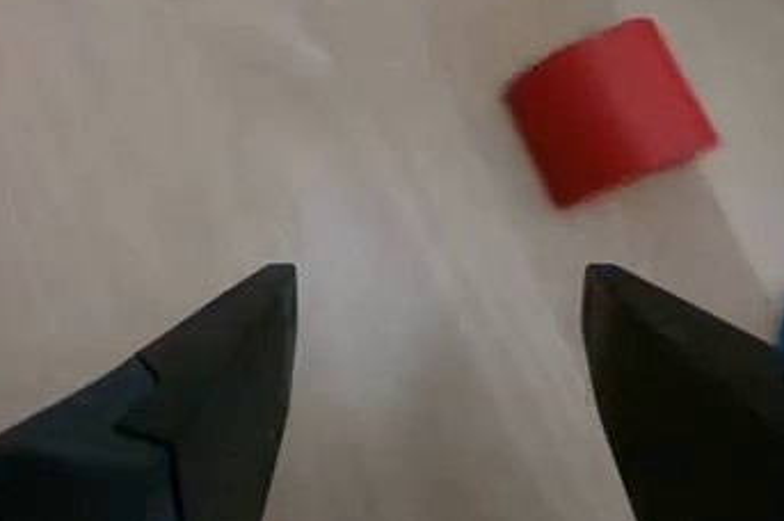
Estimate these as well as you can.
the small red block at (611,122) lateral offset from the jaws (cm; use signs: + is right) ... +4
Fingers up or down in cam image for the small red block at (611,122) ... up
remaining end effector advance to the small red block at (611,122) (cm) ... 4
